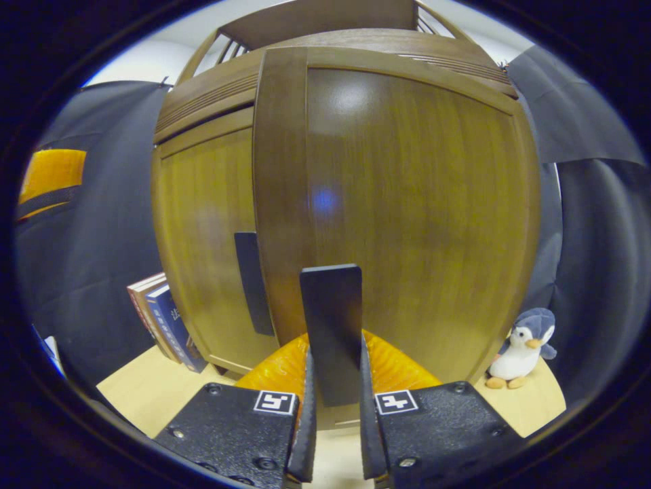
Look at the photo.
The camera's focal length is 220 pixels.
<question>Give me the range from the camera to the spot at pixel (210,163). Round it. Answer in a sentence.</question>
<answer>The estimated depth of the spot at pixel (210,163) from the camera is 25 centimeters.</answer>
<question>How far is the spot at pixel (210,163) away from the spot at pixel (201,147)? Round it. Answer in a sentence.</question>
<answer>The spot at pixel (210,163) and the spot at pixel (201,147) sit about 4 centimeters from each other.</answer>
<question>the spot at pixel (173,319) vs the spot at pixel (325,297), which is further away
Answer in a sentence.</question>
<answer>In terms of distance to the camera, between the spot at pixel (173,319) and the spot at pixel (325,297) the larger belongs to the spot at pixel (173,319).</answer>
<question>Measure how much further back the spot at pixel (180,365) is relative to the spot at pixel (201,147). Round it. Answer in a sentence.</question>
<answer>The distance from the camera to the spot at pixel (180,365) exceeds that to the spot at pixel (201,147) by 20 centimeters.</answer>
